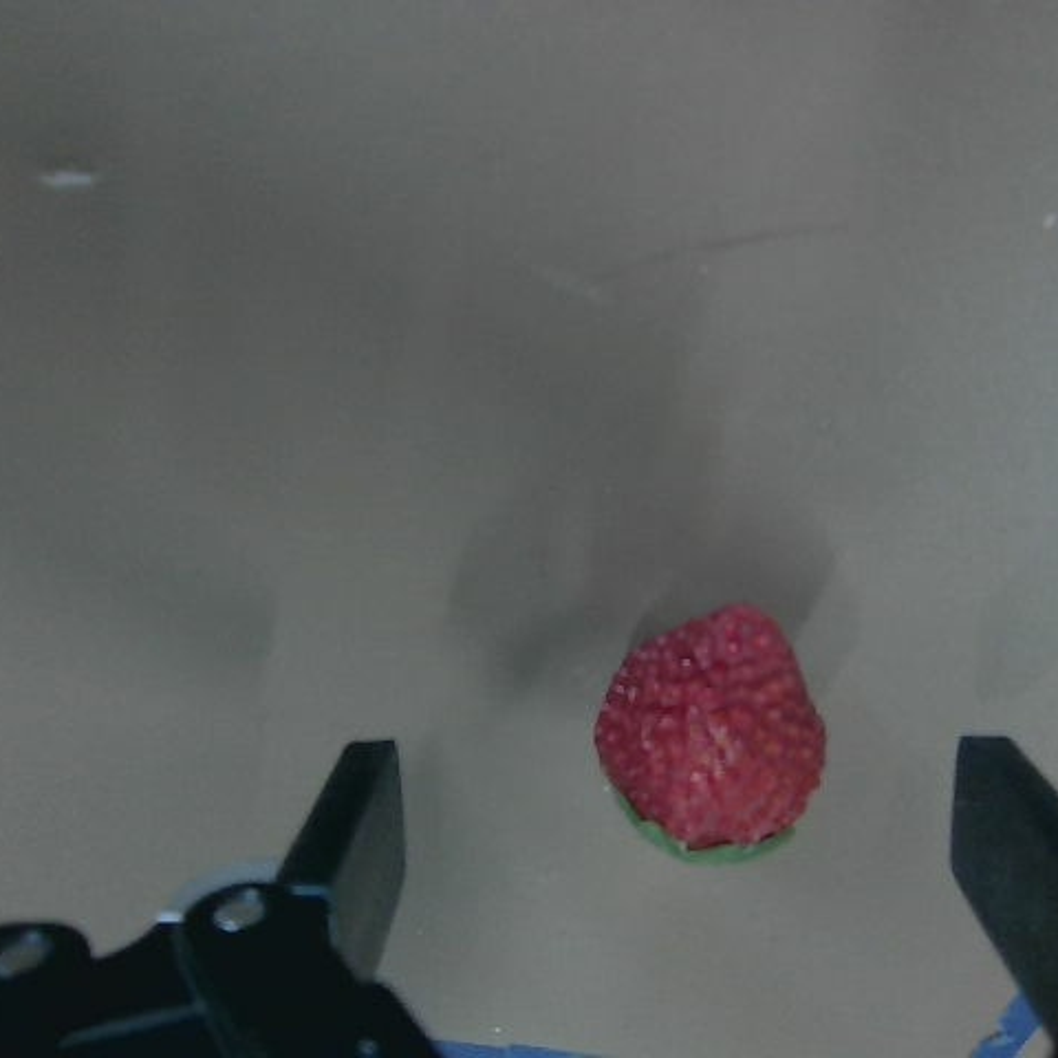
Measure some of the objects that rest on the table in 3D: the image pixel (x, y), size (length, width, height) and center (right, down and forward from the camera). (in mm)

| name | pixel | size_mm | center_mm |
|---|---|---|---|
| red raspberry | [710, 730] | [30, 23, 29] | [25, 27, 148] |

